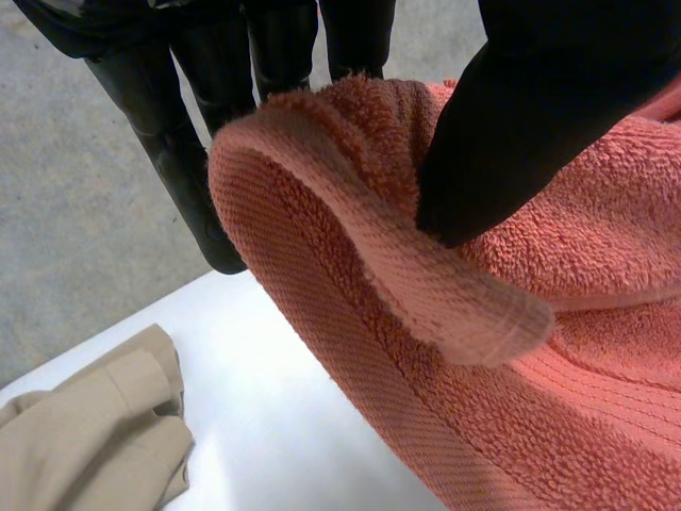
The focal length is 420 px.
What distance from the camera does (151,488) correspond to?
0.842ft

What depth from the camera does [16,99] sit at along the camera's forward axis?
1.759 feet

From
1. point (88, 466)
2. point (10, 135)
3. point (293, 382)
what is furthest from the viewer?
point (10, 135)

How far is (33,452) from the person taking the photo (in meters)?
0.274

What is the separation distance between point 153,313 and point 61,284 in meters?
0.139

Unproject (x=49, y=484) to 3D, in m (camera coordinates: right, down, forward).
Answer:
(-0.172, 0.133, 0.243)

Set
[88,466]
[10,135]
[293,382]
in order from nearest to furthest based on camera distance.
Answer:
[88,466] → [293,382] → [10,135]

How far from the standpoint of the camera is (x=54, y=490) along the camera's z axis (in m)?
0.242

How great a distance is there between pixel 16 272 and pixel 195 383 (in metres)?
0.386

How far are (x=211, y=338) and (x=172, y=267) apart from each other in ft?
0.851

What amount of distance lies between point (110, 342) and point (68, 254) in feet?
0.468

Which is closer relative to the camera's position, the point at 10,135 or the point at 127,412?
the point at 127,412

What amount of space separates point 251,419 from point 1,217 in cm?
49.5

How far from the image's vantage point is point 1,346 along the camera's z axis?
58.7cm

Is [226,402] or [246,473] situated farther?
[226,402]

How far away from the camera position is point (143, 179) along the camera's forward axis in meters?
0.618

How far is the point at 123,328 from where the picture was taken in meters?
0.610

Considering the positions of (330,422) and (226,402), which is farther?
(226,402)

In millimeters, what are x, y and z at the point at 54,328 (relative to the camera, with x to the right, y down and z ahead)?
(-422, 102, 610)

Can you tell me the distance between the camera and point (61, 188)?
57.7 cm

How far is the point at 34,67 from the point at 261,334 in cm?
47.1

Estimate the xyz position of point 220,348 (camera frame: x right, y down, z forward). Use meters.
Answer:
(-0.122, 0.090, 0.420)

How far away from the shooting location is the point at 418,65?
0.773m
